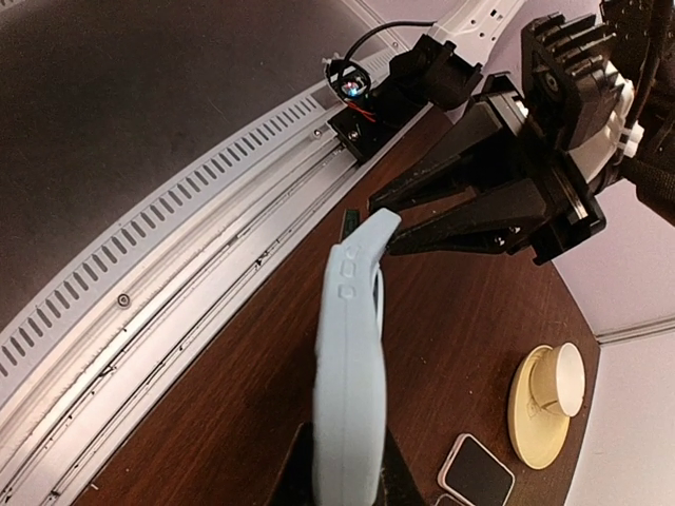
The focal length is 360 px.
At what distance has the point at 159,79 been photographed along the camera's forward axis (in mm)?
311

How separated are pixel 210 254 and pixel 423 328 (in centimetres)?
25.0

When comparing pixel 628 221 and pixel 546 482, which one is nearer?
pixel 546 482

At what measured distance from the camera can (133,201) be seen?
0.271 m

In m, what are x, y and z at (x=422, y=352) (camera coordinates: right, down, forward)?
(0.091, 0.117, 0.392)

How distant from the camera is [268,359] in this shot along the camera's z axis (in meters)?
0.299

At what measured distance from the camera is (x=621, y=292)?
0.640 metres

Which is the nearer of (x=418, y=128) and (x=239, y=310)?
(x=239, y=310)

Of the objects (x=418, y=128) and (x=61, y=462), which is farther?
(x=418, y=128)

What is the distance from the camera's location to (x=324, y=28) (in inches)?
18.68

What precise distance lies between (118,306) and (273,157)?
212 mm

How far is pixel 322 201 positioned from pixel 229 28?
260 millimetres

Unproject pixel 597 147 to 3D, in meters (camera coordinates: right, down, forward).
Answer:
(0.128, -0.052, 0.143)

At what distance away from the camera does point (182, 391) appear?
0.252 m

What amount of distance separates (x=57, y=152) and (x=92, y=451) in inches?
9.93

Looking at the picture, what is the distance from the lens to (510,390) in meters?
0.446

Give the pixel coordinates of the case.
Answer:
[348, 369]

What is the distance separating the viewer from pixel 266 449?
0.892 ft
